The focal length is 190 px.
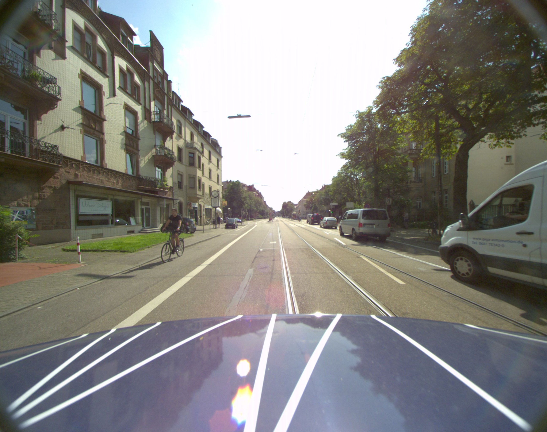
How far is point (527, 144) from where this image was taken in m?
19.5

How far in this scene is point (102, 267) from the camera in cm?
667

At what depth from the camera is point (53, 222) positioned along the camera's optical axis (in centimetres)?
1060

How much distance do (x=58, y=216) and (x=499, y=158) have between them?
38.3m

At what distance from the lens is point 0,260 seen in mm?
6482

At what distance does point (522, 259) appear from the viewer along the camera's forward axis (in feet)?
10.4

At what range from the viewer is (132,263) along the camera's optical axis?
24.3ft

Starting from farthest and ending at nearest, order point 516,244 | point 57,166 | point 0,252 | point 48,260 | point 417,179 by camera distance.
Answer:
point 417,179
point 57,166
point 48,260
point 0,252
point 516,244

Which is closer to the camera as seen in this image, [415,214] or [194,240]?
[194,240]

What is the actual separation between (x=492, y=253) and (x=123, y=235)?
20067mm

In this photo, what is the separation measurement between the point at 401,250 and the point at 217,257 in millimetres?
8371

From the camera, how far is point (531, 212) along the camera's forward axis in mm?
3685

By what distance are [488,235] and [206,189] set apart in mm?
34345

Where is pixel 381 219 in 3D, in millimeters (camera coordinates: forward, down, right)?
(11984, 96, 6649)

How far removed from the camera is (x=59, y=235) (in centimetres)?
1088

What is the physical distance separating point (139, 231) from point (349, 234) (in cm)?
1755

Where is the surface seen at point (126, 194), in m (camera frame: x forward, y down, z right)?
(15.65, -1.95, -12.10)

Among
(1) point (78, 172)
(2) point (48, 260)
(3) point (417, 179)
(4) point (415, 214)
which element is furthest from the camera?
(3) point (417, 179)

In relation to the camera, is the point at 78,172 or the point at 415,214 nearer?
the point at 78,172

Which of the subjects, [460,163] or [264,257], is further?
[460,163]

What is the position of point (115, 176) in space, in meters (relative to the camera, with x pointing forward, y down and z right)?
(14.69, -3.15, -12.17)

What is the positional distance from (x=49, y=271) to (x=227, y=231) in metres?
18.1

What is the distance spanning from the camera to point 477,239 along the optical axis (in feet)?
12.6
